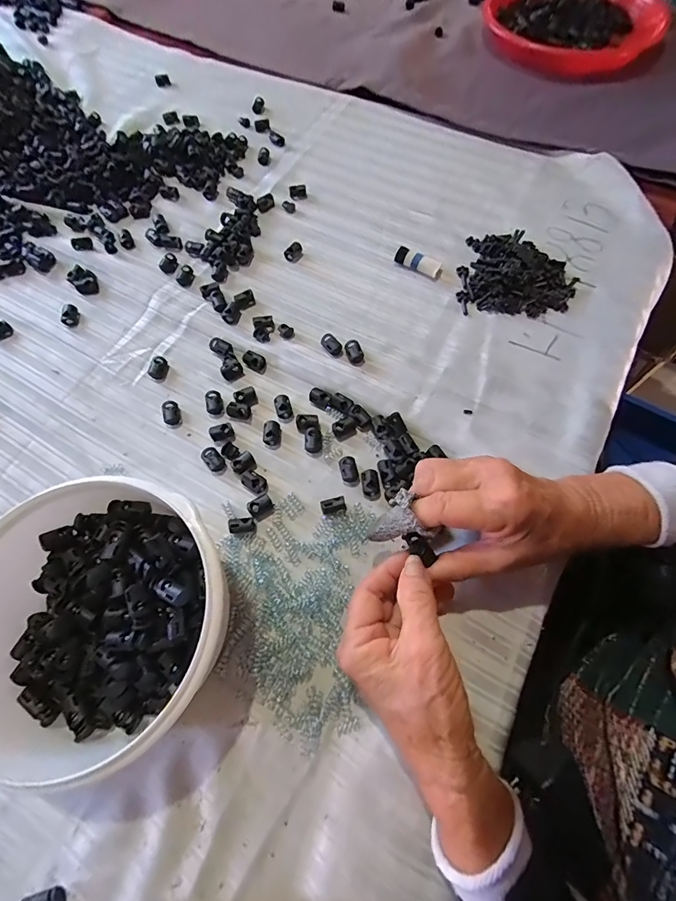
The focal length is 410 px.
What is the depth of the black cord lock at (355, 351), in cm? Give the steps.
Edge pixels: (348, 341), (360, 366)
Physical size ≈ 2.6 cm
Size in pixels = √((360 − 348)² + (366 − 341)²) = 28 px
Depth = focal length × physical size / size in pixels = 410 × 2.6 / 28 = 38.1 cm
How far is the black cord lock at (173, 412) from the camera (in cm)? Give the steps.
Edge pixels: (171, 400), (171, 427)
Physical size ≈ 2.4 cm
Size in pixels = 427 − 400 = 27 px
Depth = focal length × physical size / size in pixels = 410 × 2.4 / 27 = 36.4 cm
